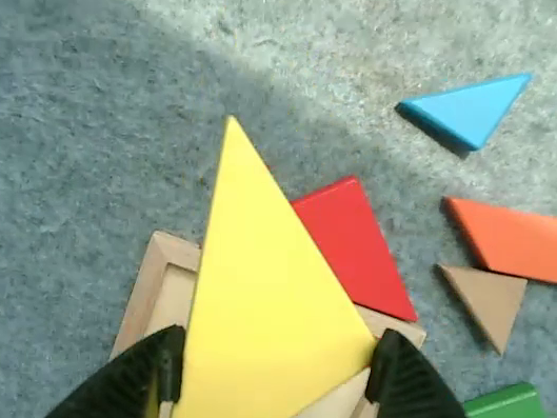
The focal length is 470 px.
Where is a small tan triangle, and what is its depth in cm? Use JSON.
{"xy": [489, 297], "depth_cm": 19.5}
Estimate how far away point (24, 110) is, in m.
0.191
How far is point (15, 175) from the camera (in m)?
0.197
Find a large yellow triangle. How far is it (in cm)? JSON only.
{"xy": [267, 302], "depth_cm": 12.3}
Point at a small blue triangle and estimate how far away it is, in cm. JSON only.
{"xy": [468, 111], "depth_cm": 17.7}
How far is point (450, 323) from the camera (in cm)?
20.8
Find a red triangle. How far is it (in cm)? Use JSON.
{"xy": [357, 260], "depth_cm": 19.4}
